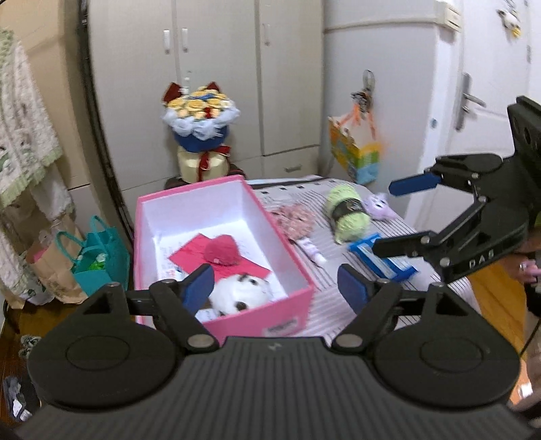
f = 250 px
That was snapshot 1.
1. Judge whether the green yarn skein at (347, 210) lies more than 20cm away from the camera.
yes
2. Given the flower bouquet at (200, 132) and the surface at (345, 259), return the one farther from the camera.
the flower bouquet at (200, 132)
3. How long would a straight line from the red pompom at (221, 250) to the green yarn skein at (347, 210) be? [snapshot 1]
24.9cm
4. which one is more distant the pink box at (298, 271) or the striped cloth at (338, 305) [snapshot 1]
the striped cloth
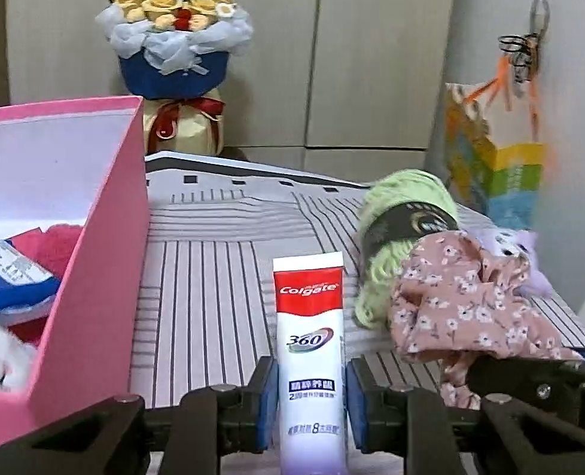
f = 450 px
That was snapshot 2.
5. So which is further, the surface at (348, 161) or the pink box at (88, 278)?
the surface at (348, 161)
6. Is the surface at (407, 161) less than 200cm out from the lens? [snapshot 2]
yes
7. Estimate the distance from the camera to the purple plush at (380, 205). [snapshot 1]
55.6cm
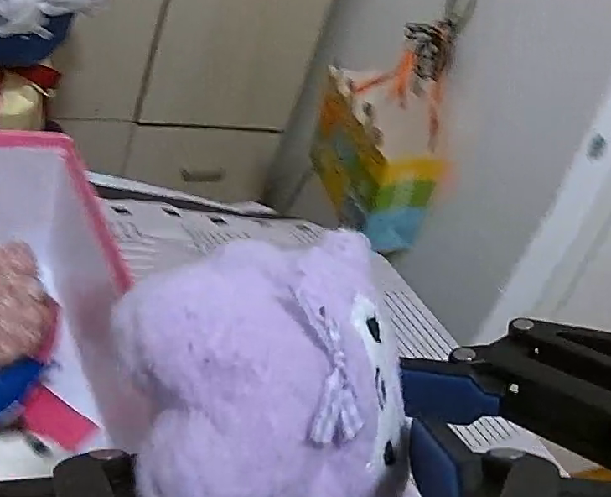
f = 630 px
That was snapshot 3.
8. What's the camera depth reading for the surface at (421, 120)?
97.0cm
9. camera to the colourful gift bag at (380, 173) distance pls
91.4cm
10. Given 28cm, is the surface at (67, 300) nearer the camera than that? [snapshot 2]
yes
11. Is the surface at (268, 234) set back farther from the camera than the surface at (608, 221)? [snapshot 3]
no
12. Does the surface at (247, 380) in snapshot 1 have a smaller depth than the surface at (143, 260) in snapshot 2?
yes
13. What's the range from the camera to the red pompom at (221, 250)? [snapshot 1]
42.6cm
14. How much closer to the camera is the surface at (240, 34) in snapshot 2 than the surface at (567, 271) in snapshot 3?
20.3cm
